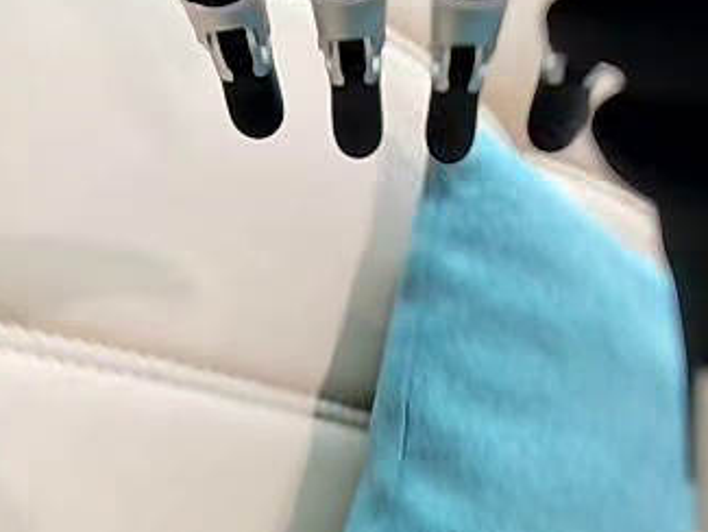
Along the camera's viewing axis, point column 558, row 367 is 26.9 cm out.
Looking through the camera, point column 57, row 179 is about 25.7 cm away.
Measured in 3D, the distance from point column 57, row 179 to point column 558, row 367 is 19.8 cm.
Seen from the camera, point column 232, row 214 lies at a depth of 26.5 cm.
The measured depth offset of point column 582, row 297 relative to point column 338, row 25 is 12.3 cm.
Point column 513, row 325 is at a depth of 27.5 cm.
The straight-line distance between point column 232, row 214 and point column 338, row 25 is 12.2 cm.
